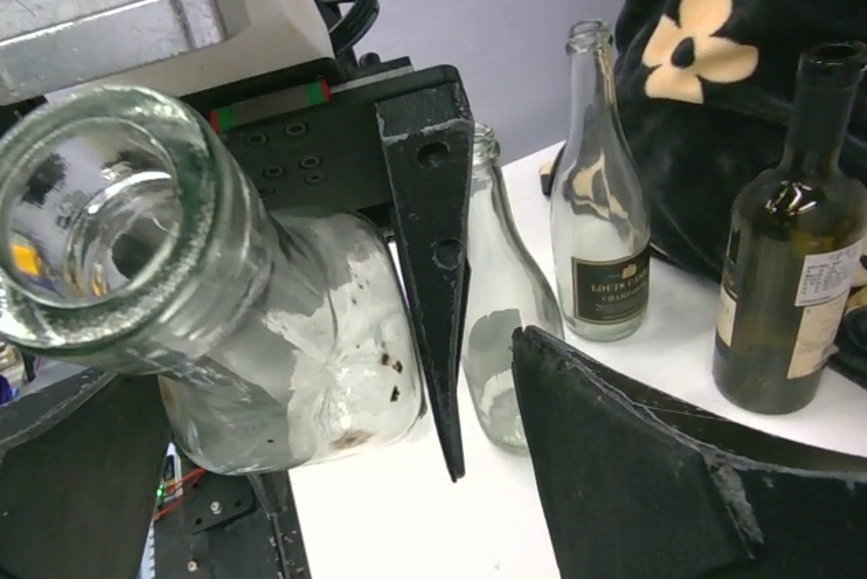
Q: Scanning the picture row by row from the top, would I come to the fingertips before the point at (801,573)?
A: Yes.
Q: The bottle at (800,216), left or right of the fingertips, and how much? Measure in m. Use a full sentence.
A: Relative to the jaws, the side-to-side position of the bottle at (800,216) is 0.279 meters right.
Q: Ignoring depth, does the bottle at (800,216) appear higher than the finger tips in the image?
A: Yes.
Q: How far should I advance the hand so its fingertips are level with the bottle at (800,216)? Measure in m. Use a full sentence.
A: Along where the gripper points, the separation between its tips and the bottle at (800,216) is 0.174 meters.
